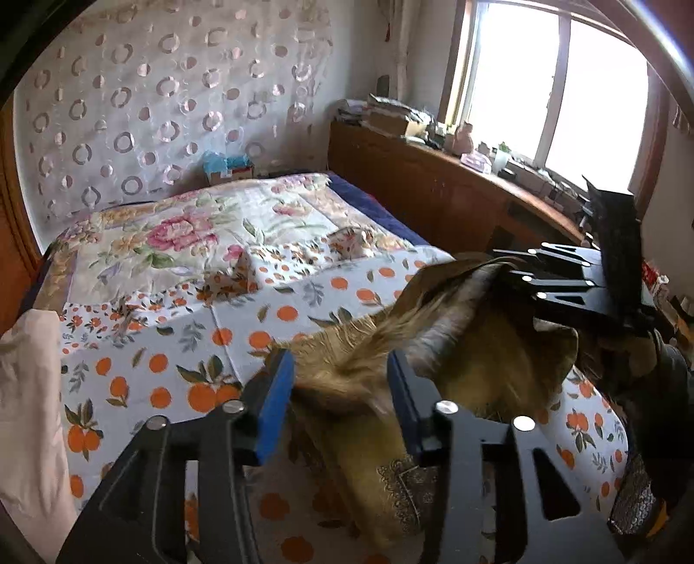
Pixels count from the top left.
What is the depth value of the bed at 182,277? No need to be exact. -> I'd say 650 millimetres.
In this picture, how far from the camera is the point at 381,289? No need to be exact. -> 307 millimetres.
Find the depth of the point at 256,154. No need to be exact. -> Looks like 1670 millimetres.
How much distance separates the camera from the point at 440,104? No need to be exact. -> 1446 millimetres from the camera.
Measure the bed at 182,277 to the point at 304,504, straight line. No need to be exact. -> 685 millimetres
